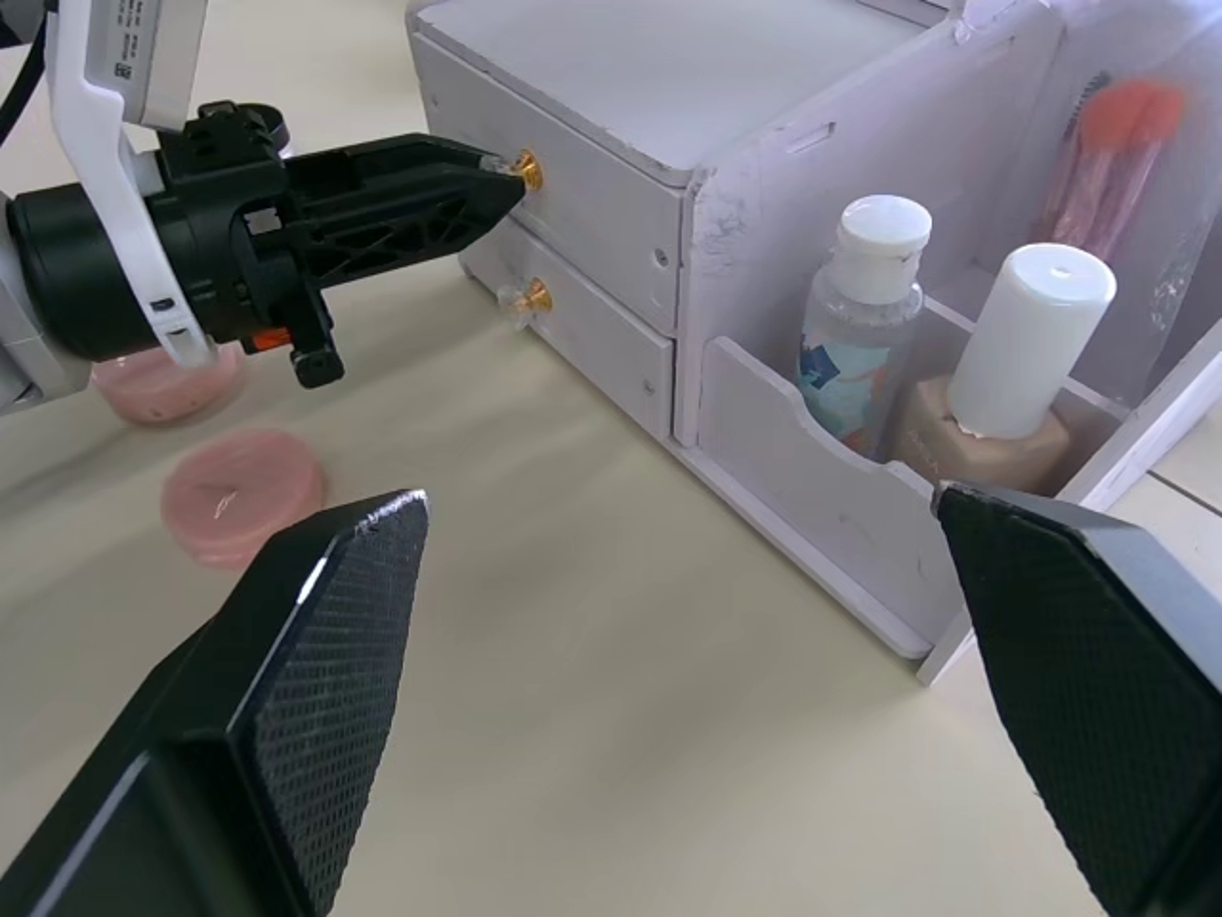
Q: Is the white round cap at (884,230) more than 5.3 centimetres wide? Return JSON.
A: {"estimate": false}
Q: Would a person carrying the gold knob over to the beige bottle have to move it toward the right or the left side of the photo? Return JSON.
A: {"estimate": "right"}
Q: Must the white round cap at (884,230) go left or right to be in the horizontal centre of the picture? Return JSON.
A: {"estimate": "left"}
Q: The organizer at (701,134) stays where it is. Does the beige bottle need to be moved left or right to reach it? Return JSON.
A: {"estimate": "left"}
Q: Image question: is the beige bottle up or down from the white round cap at (884,230)? Return JSON.
A: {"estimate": "down"}
Q: Tell me if the gold knob is up or down from the beige bottle in this photo. Return JSON.
A: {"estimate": "up"}
Q: Does the organizer at (701,134) need to move down or up in the image so that it reaches the beige bottle? Return JSON.
A: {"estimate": "down"}
